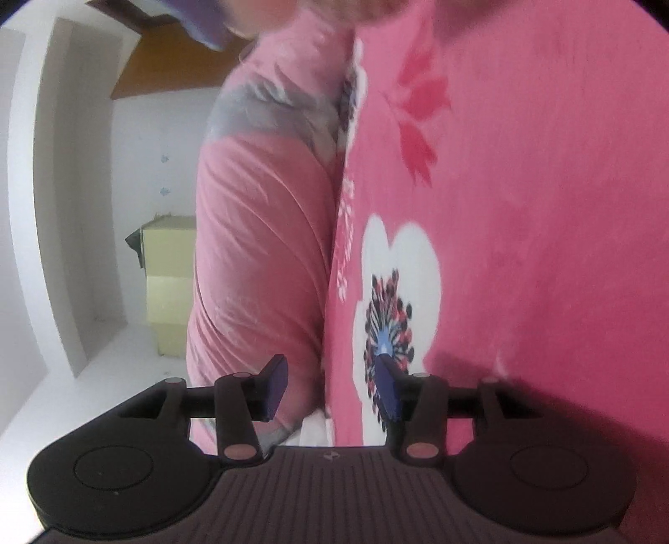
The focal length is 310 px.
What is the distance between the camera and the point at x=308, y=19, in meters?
0.422 meters
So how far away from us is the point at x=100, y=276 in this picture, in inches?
94.4 inches
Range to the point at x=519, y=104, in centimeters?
9.3 centimeters
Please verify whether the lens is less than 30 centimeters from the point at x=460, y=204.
yes
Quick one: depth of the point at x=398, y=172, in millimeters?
245 millimeters
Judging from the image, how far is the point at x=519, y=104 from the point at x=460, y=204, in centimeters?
6.4 centimeters
